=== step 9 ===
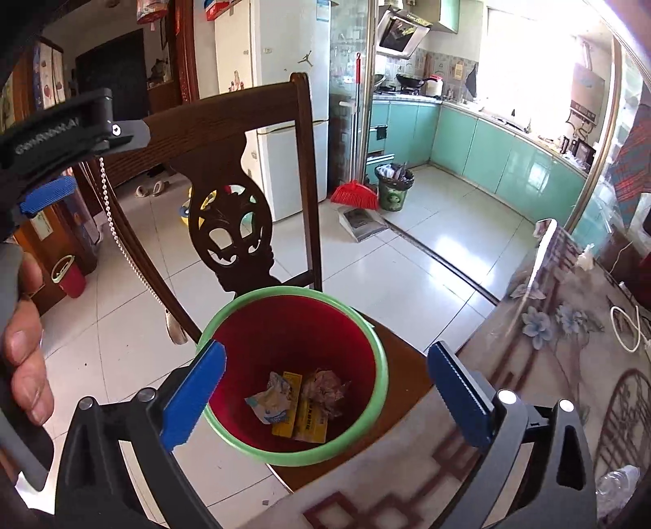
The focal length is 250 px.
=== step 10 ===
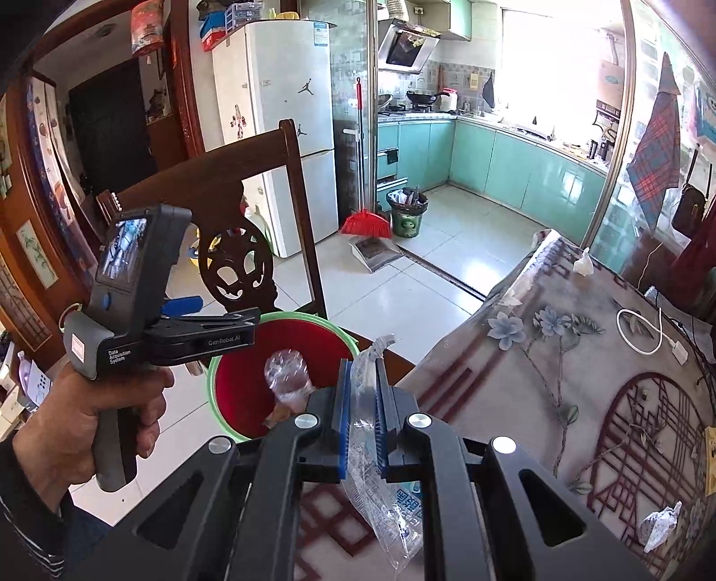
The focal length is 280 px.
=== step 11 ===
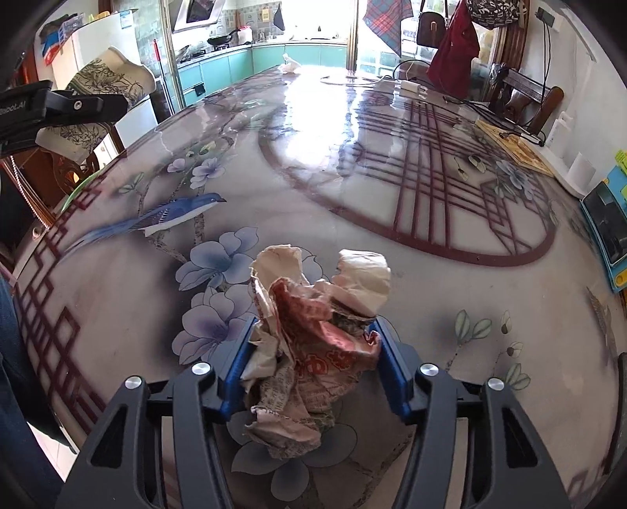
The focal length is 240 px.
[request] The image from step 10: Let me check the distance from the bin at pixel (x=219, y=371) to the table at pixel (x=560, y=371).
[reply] roughly 19.7 inches
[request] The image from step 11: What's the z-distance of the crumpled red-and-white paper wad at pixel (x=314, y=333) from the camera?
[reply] roughly 3.5 inches
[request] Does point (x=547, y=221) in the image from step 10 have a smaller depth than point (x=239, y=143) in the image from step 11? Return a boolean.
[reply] false
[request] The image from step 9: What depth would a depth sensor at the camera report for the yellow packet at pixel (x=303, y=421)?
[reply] roughly 15.8 inches
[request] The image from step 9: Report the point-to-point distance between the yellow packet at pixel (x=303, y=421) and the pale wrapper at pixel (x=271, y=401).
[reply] roughly 2.8 inches
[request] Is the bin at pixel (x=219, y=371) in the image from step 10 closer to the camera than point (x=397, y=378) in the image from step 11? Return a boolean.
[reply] false
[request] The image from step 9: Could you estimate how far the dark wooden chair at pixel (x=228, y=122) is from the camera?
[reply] roughly 13.1 inches
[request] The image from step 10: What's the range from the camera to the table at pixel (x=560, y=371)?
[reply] roughly 11.0 inches
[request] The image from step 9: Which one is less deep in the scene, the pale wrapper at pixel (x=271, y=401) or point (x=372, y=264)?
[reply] the pale wrapper at pixel (x=271, y=401)
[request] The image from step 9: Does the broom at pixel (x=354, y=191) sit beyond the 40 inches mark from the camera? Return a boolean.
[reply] true
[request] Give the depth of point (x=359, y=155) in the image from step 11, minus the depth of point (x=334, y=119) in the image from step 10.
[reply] -48.6 inches
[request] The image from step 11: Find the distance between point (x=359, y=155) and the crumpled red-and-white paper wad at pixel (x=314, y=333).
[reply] roughly 7.9 inches
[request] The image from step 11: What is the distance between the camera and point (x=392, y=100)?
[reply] roughly 14.1 inches
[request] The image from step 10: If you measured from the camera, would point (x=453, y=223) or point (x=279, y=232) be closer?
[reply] point (x=279, y=232)
